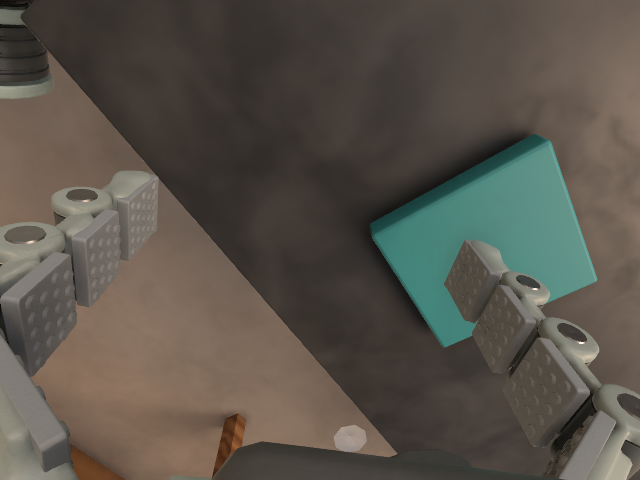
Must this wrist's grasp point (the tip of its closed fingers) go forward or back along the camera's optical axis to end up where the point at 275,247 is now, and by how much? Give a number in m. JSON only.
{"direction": "forward", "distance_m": 0.051}

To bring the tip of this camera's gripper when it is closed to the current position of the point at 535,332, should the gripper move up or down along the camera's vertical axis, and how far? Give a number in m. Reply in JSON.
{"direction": "down", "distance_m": 0.030}

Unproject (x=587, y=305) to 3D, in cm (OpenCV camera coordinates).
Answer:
(15.4, 3.8, 22.2)

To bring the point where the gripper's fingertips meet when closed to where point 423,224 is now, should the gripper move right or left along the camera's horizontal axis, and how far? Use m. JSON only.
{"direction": "right", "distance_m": 0.051}

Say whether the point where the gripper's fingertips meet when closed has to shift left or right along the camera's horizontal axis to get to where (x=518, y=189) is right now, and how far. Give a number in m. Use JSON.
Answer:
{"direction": "right", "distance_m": 0.091}

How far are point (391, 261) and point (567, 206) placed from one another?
0.083 metres

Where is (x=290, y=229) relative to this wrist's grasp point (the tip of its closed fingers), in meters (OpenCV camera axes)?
(-0.012, -0.003, 0.046)

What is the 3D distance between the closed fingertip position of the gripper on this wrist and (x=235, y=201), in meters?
0.057

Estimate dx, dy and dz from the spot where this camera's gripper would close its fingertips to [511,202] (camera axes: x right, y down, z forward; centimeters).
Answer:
(8.9, -1.5, 2.5)

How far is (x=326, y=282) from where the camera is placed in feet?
0.696

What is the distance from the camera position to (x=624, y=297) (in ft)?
0.721

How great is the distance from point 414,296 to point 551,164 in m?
0.087

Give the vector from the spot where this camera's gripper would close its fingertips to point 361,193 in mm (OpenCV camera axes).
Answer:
(23, -20, 37)

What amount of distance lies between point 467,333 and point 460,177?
8.9 centimetres

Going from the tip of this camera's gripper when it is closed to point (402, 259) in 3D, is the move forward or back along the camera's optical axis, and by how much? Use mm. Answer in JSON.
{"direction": "forward", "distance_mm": 39}

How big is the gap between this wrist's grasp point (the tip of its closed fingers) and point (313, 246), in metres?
0.052

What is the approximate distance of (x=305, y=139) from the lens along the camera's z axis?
0.174m

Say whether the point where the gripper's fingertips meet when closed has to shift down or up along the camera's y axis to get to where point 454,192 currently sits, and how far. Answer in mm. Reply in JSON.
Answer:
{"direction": "up", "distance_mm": 19}

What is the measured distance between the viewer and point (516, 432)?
0.910 ft

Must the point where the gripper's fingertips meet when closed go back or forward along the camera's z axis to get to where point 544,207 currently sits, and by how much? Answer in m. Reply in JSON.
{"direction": "forward", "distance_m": 0.027}
